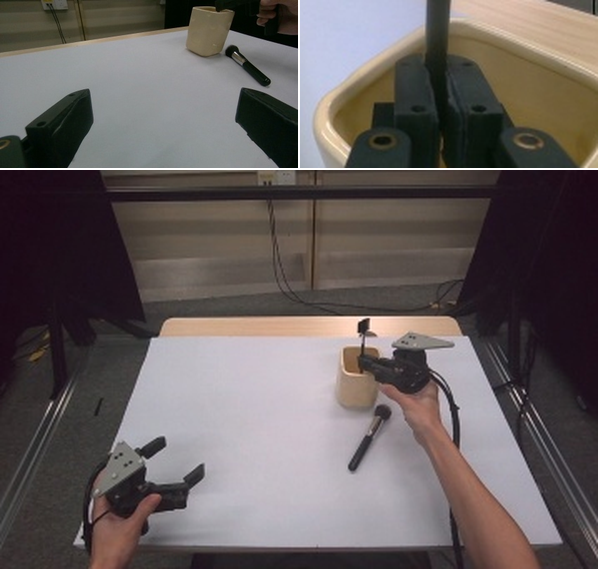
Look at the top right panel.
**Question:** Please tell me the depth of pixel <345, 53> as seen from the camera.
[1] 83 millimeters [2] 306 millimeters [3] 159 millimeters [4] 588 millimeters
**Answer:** 2

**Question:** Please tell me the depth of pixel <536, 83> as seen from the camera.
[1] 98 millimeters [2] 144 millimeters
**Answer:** 2

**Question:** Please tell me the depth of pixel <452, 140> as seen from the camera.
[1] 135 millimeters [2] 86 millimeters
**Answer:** 2

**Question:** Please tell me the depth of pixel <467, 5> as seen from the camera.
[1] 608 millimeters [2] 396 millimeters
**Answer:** 2

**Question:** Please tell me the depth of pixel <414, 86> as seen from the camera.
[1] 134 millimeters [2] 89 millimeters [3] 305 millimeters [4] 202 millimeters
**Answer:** 2

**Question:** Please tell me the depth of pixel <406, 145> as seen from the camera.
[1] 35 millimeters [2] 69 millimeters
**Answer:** 2

